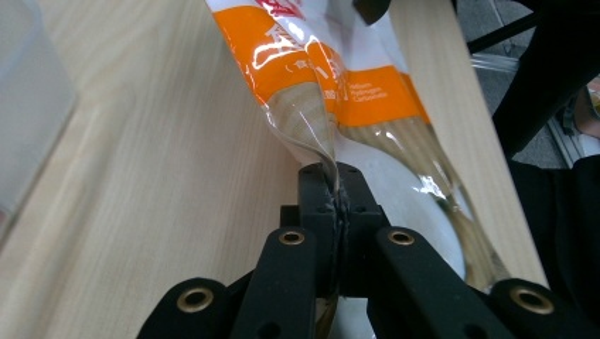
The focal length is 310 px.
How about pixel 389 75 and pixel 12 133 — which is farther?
pixel 389 75

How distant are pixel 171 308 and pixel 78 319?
0.327ft

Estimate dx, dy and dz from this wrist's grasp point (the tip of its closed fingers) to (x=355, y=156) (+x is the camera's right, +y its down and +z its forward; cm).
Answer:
(1.3, -1.3, 1.3)

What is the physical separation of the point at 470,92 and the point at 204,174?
0.19 m

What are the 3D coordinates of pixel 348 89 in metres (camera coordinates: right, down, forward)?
(0.024, -0.039, 0.151)

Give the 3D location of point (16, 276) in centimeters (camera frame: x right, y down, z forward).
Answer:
(-11.7, 4.4, 12.6)

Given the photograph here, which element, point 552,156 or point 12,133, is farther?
point 552,156

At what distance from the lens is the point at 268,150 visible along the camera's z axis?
174 millimetres

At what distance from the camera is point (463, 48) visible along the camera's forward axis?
0.809ft

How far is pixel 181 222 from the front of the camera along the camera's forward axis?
5.76 inches

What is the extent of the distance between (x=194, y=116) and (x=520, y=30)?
1.56 metres

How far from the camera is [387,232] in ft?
0.24

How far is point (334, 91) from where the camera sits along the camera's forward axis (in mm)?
118

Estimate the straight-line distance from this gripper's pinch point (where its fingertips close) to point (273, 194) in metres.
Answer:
0.05

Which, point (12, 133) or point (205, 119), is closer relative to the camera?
point (12, 133)

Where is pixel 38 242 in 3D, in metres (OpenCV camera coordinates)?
(-0.115, 0.032, 0.134)

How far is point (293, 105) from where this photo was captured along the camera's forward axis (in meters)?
0.10

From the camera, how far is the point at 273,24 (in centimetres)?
11.3

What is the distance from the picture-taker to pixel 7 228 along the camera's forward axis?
13.5 centimetres

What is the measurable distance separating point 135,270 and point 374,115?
0.415ft

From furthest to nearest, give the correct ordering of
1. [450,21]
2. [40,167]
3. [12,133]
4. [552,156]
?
1. [552,156]
2. [450,21]
3. [40,167]
4. [12,133]

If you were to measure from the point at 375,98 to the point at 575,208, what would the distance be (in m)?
0.22

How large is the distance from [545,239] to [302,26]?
0.25 metres

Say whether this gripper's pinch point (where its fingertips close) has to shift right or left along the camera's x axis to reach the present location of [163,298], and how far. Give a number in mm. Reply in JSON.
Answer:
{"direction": "left", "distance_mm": 35}

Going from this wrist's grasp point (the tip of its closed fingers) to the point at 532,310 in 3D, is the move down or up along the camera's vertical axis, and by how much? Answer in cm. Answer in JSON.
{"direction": "down", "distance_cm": 1.8}

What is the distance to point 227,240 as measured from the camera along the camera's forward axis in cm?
14.4

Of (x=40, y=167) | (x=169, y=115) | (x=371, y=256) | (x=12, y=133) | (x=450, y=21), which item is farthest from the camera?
(x=450, y=21)
